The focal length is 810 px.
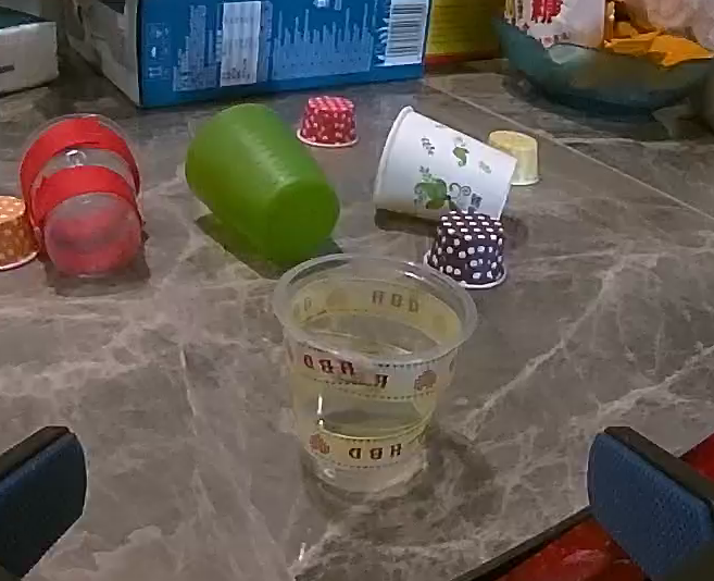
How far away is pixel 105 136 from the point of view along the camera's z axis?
0.44 metres

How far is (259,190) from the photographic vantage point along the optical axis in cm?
43.7

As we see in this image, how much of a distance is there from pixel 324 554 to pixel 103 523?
0.08 meters

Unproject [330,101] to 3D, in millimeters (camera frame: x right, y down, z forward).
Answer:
(-20, -148, 626)

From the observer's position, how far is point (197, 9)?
63.7 centimetres

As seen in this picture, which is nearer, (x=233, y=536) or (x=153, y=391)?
(x=233, y=536)

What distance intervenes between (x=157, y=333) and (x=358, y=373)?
151 millimetres

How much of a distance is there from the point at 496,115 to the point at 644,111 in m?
0.17

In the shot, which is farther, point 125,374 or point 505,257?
point 505,257

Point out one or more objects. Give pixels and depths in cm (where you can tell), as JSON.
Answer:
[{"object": "white paper cup", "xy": [445, 170], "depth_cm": 48.7}, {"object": "red-banded clear cup", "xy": [83, 197]}, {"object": "marble table", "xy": [75, 349], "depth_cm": 37.4}, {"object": "green cup", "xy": [262, 183], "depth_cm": 43.7}, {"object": "clear printed cup", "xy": [374, 371]}, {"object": "bowl", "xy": [608, 72], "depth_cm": 70.4}]

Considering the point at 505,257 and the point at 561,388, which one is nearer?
the point at 561,388

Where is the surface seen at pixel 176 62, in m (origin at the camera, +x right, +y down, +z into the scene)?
(-0.151, -0.191, 0.653)

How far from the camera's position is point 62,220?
1.316 feet

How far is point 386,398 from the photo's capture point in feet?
0.94

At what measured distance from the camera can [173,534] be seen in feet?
0.94

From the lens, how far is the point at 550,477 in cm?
33.1

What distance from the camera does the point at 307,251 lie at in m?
0.46

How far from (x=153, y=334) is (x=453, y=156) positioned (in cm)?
21.2
